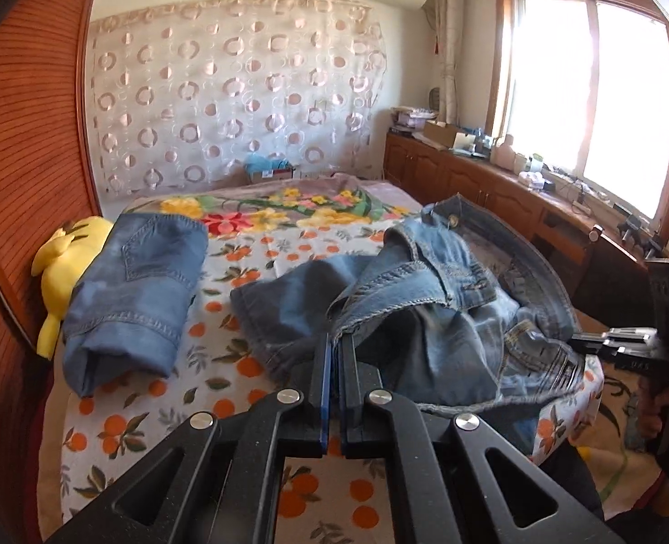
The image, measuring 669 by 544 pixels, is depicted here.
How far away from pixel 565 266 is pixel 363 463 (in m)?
1.785

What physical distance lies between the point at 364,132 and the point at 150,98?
5.384 ft

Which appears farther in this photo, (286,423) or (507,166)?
(507,166)

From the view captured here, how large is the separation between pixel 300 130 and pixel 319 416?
6.963 feet

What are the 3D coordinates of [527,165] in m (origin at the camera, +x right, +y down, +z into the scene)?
(1.187, -0.658, 1.331)

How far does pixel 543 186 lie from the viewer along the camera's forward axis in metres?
1.196

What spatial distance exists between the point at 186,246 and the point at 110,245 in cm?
11.5

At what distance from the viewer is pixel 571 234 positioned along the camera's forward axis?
3.293ft

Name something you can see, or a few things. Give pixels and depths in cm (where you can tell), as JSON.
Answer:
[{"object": "bed", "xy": [260, 251], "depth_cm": 40.7}, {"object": "yellow plush toy", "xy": [65, 264]}]

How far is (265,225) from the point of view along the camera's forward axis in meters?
1.025

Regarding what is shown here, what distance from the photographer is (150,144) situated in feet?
4.786

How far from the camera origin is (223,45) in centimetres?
128.1

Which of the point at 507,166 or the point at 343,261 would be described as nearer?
the point at 343,261

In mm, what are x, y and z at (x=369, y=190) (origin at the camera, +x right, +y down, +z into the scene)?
(186, -438, 1447)

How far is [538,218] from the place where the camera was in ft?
3.679

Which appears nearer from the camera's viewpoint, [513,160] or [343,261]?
[343,261]

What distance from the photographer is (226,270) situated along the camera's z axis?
361mm

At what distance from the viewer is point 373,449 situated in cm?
6.2
